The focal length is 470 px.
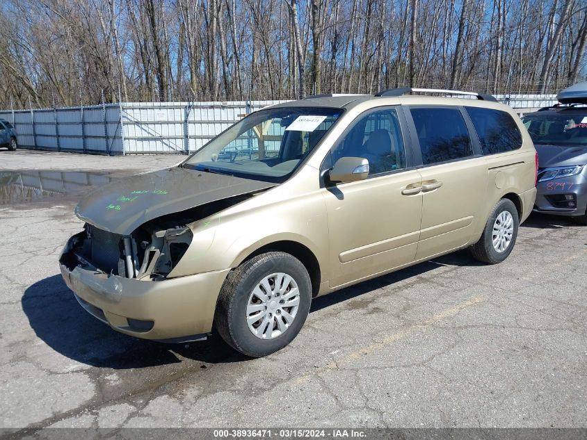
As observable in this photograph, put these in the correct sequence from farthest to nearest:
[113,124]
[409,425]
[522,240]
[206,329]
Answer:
[113,124]
[522,240]
[206,329]
[409,425]

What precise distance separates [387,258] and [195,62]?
29.1m

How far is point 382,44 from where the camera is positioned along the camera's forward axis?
30.3m

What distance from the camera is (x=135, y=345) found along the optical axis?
3646 millimetres

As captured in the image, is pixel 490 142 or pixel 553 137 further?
pixel 553 137

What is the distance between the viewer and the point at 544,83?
76.9 ft

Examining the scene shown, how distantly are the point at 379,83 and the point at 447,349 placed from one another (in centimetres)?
2683

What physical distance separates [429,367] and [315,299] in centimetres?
151

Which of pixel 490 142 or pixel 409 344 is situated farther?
pixel 490 142

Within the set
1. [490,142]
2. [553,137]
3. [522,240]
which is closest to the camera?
[490,142]

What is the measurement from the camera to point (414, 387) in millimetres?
3055

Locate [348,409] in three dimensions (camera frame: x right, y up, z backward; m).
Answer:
(0.33, -1.14, -2.83)

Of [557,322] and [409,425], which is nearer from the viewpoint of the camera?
[409,425]

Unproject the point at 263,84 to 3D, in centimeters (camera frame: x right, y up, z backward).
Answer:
(-182, 818, -2848)

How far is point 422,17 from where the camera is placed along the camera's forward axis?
32569mm

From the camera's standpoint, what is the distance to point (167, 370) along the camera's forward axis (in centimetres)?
329

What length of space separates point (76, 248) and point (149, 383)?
146 cm

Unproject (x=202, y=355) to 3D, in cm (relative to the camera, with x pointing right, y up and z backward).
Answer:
(-67, -100, -348)

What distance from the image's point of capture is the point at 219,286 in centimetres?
311

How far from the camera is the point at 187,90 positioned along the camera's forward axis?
3078 cm

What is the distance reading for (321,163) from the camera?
3695mm

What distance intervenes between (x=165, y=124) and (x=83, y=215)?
57.7ft

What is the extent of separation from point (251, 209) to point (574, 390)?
239cm
